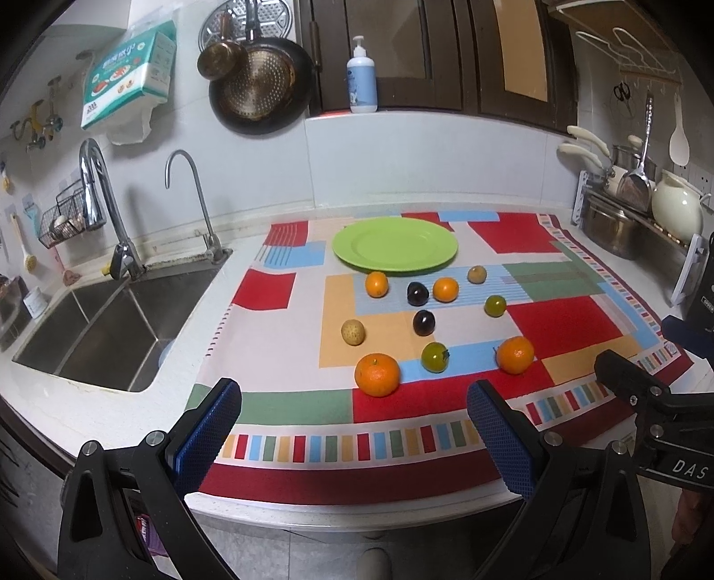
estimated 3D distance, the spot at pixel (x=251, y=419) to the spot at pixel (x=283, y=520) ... 10.2 cm
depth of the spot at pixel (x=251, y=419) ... 22.7 cm
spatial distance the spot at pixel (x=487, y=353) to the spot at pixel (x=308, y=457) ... 20.8 cm
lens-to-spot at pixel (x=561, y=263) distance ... 41.1 cm
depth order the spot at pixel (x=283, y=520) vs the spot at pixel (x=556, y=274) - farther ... The spot at pixel (x=556, y=274)
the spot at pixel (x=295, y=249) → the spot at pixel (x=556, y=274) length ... 48.5 cm
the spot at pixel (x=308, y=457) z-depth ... 19.6 cm
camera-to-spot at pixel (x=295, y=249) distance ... 51.0 cm
